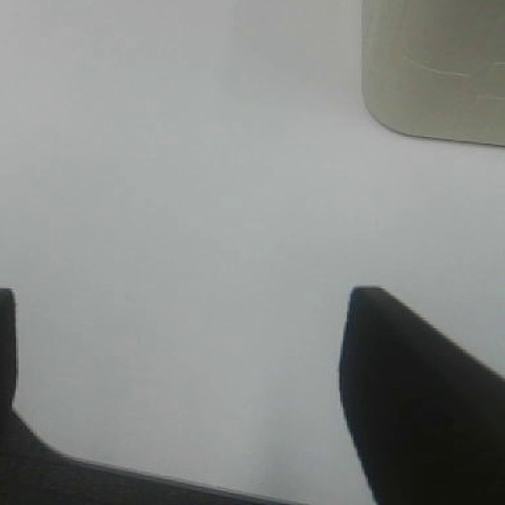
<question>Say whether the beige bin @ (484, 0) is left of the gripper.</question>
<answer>no</answer>
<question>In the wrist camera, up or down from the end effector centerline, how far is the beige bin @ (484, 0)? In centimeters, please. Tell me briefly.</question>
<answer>3.3 cm up.</answer>
